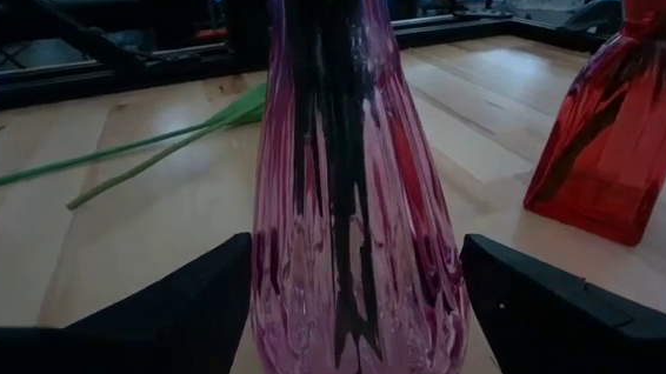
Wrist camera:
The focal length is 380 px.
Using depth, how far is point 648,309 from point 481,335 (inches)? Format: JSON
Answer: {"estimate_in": 3.3}
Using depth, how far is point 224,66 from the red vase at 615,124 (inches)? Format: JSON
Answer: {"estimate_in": 14.7}
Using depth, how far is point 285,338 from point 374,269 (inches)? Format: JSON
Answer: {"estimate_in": 1.1}
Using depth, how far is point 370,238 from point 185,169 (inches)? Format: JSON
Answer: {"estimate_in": 7.7}
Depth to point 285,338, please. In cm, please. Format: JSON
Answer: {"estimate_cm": 9.2}
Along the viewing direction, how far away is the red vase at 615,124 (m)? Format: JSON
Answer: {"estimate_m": 0.165}
